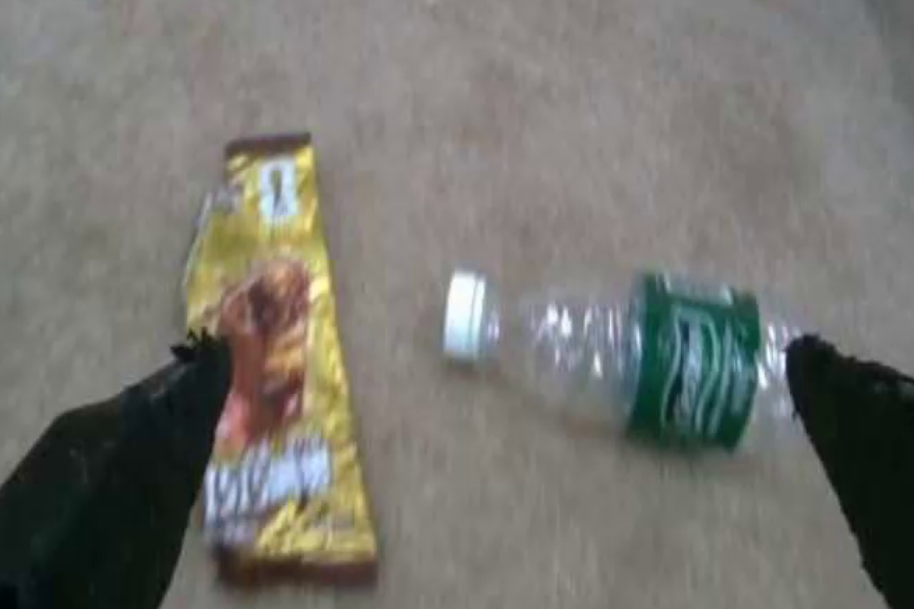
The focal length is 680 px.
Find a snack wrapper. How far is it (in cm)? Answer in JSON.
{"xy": [285, 511], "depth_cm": 27.5}
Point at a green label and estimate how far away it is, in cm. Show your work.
Pixel: (699, 334)
Endpoints: (640, 358), (756, 367)
Apparent size = √((756 - 640)² + (367 - 358)²) = 116 px
True size ≈ 5.1 cm
Distance from the camera = focal length × true size / apparent size = 680 × 5.1 / 116 = 29.9 cm
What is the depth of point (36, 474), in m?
0.084
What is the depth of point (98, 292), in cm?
33.4
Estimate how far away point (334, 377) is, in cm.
31.8
